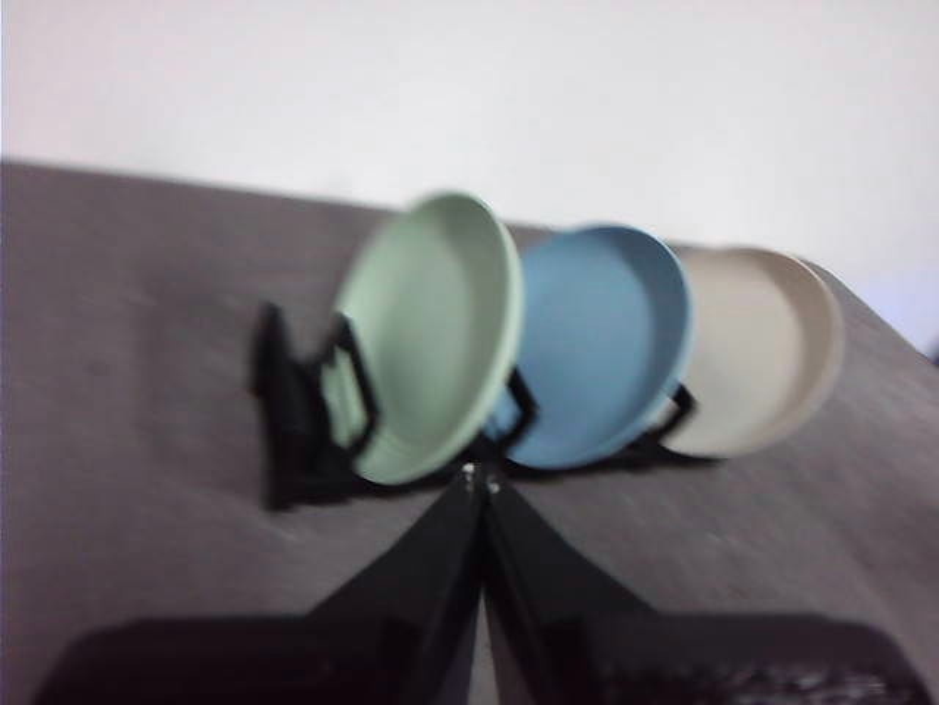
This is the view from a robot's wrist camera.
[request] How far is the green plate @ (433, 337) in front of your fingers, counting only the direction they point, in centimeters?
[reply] about 31.5cm
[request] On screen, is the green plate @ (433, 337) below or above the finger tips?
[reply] above
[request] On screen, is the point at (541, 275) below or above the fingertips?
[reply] above
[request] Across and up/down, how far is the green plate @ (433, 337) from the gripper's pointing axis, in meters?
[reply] 0.032m to the left and 0.077m down
